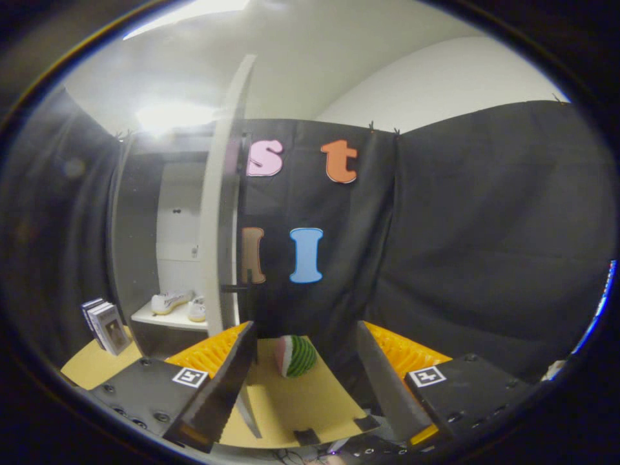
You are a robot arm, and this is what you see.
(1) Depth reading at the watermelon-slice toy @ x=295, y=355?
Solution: About 664 millimetres
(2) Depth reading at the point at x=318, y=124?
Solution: About 994 millimetres
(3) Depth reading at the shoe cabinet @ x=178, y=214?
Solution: About 706 millimetres
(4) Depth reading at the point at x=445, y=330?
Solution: About 618 millimetres
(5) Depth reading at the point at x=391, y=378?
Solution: About 68 millimetres
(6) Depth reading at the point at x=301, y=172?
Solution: About 980 millimetres
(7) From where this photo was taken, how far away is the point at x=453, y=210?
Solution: About 695 millimetres
